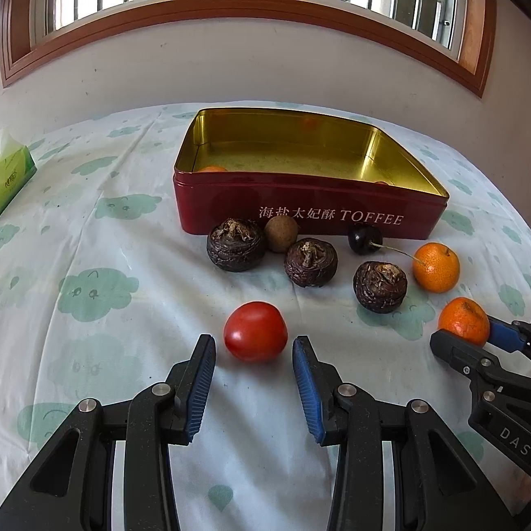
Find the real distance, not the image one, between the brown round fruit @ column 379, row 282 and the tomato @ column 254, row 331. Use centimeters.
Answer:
8.4
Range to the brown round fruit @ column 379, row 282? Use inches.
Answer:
5.5
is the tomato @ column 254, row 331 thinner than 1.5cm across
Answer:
no
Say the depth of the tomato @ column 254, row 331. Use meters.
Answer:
0.113
